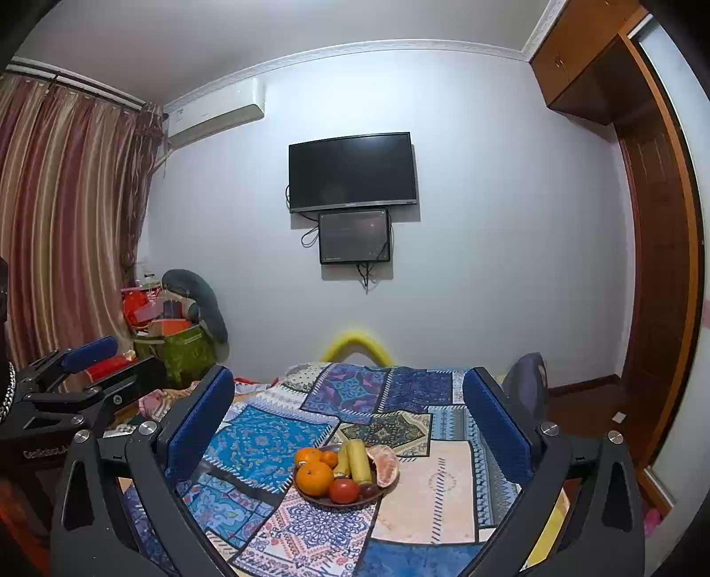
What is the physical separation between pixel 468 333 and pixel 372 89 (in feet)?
5.373

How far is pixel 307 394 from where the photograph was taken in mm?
754

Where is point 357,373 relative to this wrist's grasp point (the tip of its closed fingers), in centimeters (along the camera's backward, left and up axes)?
(-74.1, -3.3, -22.0)

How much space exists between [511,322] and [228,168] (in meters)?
2.091

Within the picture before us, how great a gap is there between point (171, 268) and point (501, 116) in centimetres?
255.9

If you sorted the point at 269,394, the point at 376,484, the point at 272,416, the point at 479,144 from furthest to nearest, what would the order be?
the point at 479,144
the point at 269,394
the point at 272,416
the point at 376,484

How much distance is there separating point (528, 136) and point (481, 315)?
3.982ft

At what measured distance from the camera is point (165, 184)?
174.1cm

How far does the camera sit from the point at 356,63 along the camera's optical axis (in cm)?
137.5

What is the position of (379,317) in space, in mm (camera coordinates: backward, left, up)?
(-1577, -189, -135)

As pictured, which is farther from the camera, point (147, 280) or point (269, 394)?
point (147, 280)

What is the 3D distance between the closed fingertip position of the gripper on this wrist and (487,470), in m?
0.489

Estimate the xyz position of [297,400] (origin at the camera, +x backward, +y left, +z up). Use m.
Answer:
(-0.733, 0.139, -0.302)

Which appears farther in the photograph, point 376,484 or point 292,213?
point 292,213

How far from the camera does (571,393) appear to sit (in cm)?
140.0

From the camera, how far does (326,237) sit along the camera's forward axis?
4.892 ft

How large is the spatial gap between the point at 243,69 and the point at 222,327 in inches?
76.46

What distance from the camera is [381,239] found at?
1441 millimetres

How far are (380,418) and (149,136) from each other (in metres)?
2.520

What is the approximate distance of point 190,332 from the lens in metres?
1.537

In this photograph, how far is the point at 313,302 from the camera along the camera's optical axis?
1635 millimetres

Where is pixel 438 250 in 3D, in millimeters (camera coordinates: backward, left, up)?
(-1466, -511, 246)

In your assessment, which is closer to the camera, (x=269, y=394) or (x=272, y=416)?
(x=272, y=416)

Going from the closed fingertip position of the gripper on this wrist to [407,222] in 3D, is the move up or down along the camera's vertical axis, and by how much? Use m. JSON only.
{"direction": "up", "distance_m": 0.439}

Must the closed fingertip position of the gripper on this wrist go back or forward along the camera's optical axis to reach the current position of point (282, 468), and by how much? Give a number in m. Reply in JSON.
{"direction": "forward", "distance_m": 0.326}

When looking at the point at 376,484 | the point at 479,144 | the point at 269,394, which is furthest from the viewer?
the point at 479,144

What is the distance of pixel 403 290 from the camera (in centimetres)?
153.1
